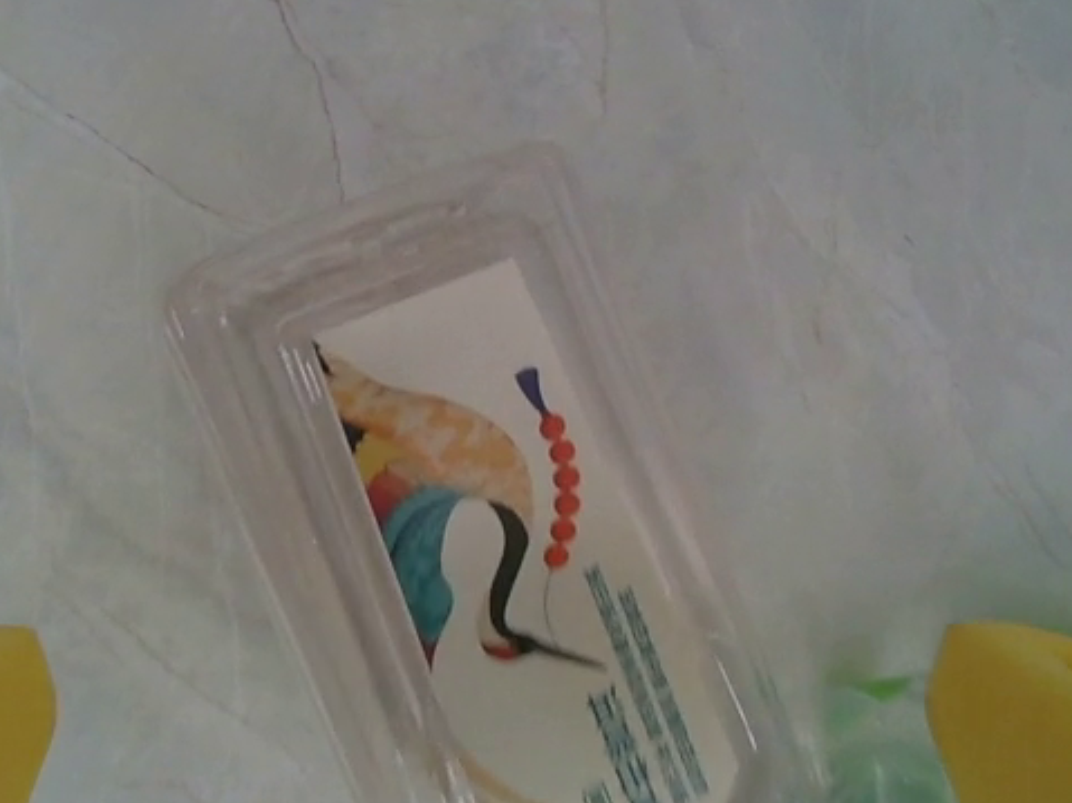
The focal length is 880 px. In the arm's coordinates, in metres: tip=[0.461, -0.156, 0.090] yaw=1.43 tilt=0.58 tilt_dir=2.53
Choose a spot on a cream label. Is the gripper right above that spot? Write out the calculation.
Cream label: pixel (596, 752)
Going straight down, the gripper lands at: (469, 652)
Offset right in the image ≈ 0.016 m
Offset up in the image ≈ -0.013 m
Image right, in the arm's axes = (cos(yaw), sin(yaw)) = (cos(1.43), sin(1.43)) = (0.140, 0.990)
Image up, in the arm's axes = (-sin(yaw), cos(yaw)) = (-0.990, 0.140)
Move = offset right · image right + offset up · image up = 0.016 · (0.140, 0.990) + (-0.013) · (-0.990, 0.140) = (0.015, 0.014) m
Target = tip + move = (0.461, -0.156) + (0.015, 0.014) = (0.476, -0.142) m
Distance to move = √(0.015² + 0.014²) = 0.021 m
Lined up (within 0.02 m)? 0.021 ≥ 0.02, so no
